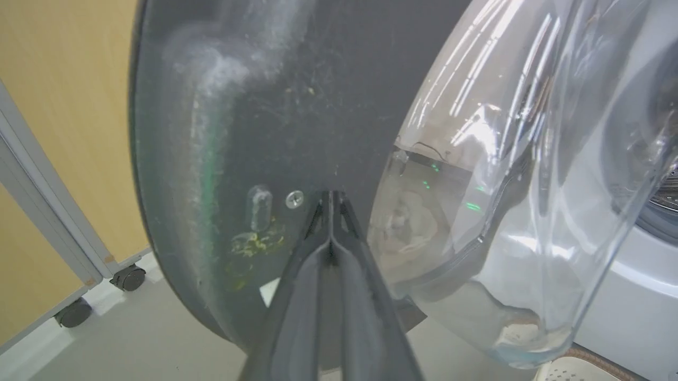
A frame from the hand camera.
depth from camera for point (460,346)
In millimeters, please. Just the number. 540
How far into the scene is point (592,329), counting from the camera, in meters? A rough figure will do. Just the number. 0.47
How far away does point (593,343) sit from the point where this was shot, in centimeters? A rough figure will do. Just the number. 48
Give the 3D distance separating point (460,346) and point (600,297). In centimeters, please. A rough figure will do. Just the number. 28
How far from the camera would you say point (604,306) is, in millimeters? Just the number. 436
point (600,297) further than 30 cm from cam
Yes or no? Yes.
